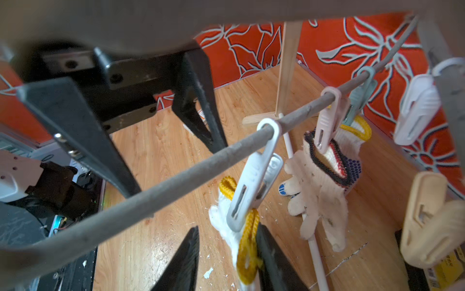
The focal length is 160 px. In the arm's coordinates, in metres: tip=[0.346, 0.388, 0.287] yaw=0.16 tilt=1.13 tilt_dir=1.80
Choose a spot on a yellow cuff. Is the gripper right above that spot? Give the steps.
Yellow cuff: pixel (247, 241)
Going straight down, the gripper lands at: (248, 264)
Error right in the picture ≈ 0.011 m
Error up in the picture ≈ -0.005 m, ignoring height (the point only appears above the landing spot because of the viewpoint)
Picture right, in the arm's axes = (cos(yaw), sin(yaw)) = (cos(0.16), sin(0.16)) = (0.987, 0.159)
Picture up, in the arm's axes = (-sin(yaw), cos(yaw)) = (-0.159, 0.987)
Move = error right × picture right + error up × picture up = 0.011 × (0.987, 0.159) + (-0.005) × (-0.159, 0.987) = (0.012, -0.003) m
New position = tip + move = (0.346, 0.388) + (0.012, -0.003) = (0.358, 0.385) m
Distance to move = √(0.012² + (-0.003)²) = 0.012 m
Lined up (within 0.02 m)? 0.012 < 0.02, so yes
